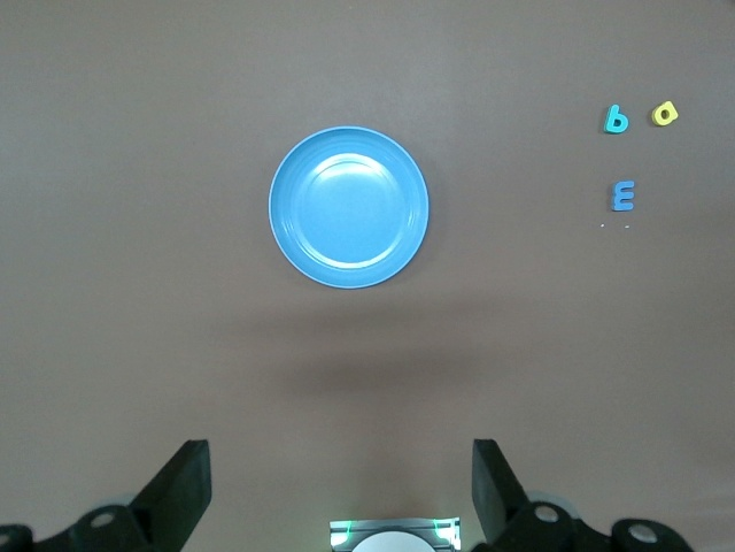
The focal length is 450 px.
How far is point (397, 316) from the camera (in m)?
0.598
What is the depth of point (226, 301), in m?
0.598
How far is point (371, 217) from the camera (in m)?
0.567
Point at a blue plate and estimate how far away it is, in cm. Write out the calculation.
Location: (348, 207)
Edges: (349, 127), (349, 289)
Size in the image = 289 − 127 = 162 px
Actual size ≈ 20.0 cm
Distance from the camera = focal length × actual size ÷ size in the image = 450 × 20.0 ÷ 162 = 55.6 cm
